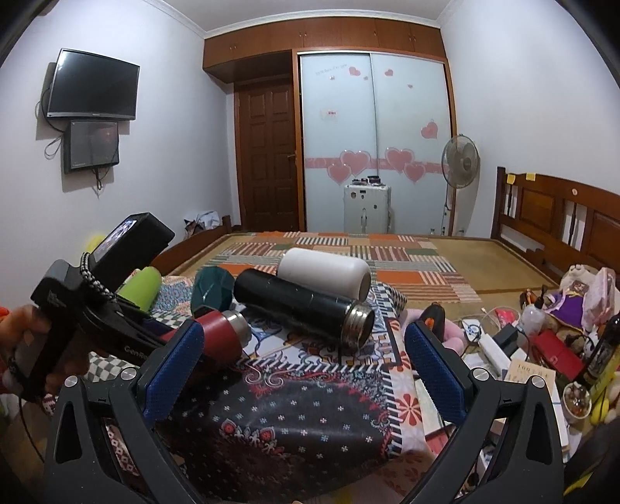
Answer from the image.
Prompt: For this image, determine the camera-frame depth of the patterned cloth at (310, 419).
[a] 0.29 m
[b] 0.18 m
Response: [b] 0.18 m

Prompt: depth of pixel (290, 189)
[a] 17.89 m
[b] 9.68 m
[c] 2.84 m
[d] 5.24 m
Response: [c] 2.84 m

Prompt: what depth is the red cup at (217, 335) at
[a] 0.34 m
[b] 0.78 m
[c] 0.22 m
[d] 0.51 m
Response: [c] 0.22 m

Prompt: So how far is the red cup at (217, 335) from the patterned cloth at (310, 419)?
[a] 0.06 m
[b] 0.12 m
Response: [b] 0.12 m

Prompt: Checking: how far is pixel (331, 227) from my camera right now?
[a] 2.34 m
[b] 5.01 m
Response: [a] 2.34 m

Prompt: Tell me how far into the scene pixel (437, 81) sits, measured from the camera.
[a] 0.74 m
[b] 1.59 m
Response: [b] 1.59 m

